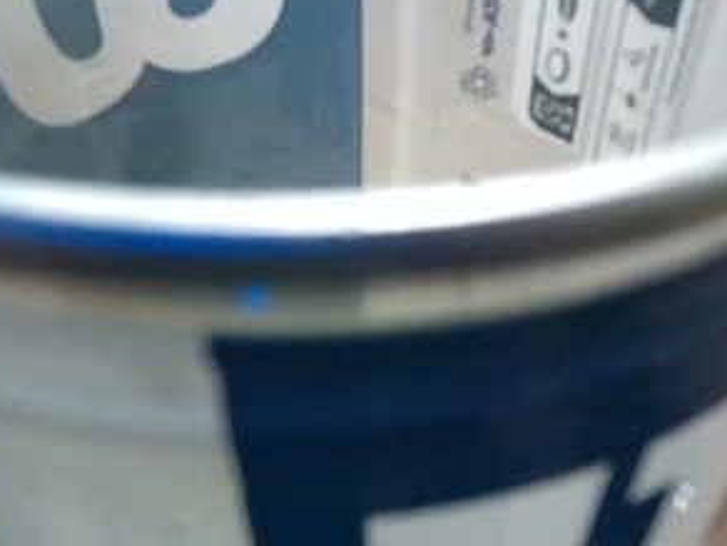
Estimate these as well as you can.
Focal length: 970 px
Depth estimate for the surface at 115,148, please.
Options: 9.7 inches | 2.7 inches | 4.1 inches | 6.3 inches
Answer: 6.3 inches
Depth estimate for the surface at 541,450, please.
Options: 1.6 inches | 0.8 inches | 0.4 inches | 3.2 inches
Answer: 3.2 inches
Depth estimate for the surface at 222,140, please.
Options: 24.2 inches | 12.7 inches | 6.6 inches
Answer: 6.6 inches
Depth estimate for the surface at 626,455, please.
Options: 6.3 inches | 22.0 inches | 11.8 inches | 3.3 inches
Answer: 3.3 inches
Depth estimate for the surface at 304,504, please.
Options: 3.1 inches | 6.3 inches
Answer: 3.1 inches
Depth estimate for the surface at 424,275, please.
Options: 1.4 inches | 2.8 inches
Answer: 2.8 inches
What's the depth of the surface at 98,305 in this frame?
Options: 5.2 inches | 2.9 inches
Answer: 2.9 inches
